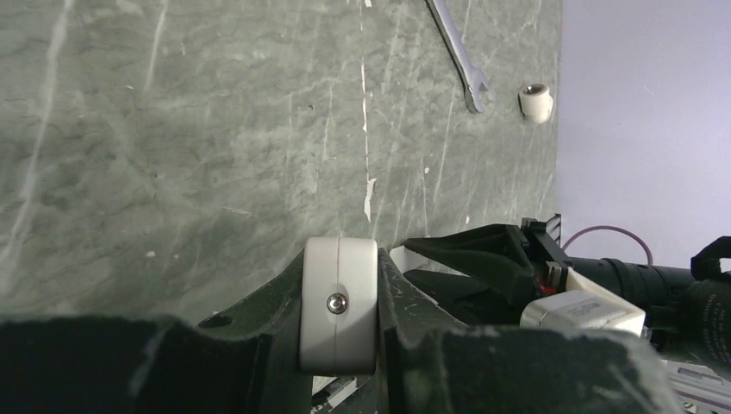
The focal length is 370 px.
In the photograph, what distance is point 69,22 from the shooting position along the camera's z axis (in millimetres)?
130

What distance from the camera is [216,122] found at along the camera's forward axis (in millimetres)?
175

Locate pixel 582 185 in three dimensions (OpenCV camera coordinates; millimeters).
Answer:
(432, -48, 733)

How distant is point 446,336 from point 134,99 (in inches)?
6.29

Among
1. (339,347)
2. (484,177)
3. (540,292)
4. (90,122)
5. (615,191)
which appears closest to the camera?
(339,347)

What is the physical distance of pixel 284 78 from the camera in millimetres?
204

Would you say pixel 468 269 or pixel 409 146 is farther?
pixel 409 146

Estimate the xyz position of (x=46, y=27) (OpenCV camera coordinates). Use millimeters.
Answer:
(-108, -62, 125)

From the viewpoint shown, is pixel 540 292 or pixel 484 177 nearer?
pixel 540 292

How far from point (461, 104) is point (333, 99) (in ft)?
0.62

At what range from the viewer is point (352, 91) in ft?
0.81

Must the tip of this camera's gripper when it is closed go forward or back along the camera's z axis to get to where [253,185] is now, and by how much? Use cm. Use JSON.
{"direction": "forward", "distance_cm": 4.4}

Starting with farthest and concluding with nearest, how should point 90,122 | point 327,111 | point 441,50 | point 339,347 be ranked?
point 441,50
point 327,111
point 90,122
point 339,347

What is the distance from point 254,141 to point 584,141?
0.72 meters

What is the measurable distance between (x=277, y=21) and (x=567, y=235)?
753 mm

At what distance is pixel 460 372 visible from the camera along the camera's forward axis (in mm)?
33

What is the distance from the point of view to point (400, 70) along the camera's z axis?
289 millimetres

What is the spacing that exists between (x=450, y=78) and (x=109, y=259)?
31.3cm

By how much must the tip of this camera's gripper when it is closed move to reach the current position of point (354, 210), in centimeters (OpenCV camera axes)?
(-0.1, -1.7, 11.0)

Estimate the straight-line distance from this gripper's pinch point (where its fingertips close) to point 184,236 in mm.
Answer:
78

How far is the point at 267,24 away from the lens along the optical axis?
0.19 meters

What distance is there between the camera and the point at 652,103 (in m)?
0.64

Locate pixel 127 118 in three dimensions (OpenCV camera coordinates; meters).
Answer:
(-0.094, -0.036, 0.146)

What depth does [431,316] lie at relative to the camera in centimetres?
8.0

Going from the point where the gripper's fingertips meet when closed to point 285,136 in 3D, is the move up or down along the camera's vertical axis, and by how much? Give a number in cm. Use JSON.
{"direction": "up", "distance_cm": 5.8}

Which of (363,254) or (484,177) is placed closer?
(363,254)

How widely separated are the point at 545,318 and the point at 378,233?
0.13 meters
